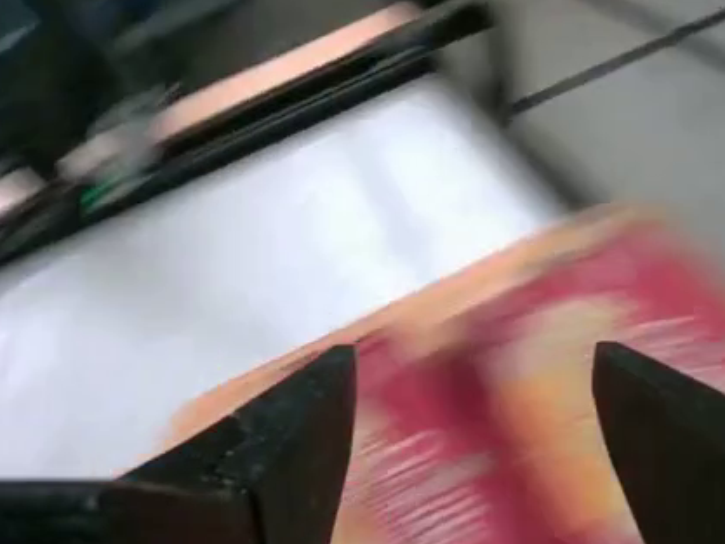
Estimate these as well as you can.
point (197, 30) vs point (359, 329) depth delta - 2506 mm.
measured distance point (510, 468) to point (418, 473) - 35 mm.
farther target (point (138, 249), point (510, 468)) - Point (138, 249).
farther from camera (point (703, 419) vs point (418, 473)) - Point (418, 473).
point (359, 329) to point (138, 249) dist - 293 mm.
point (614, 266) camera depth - 244 mm.
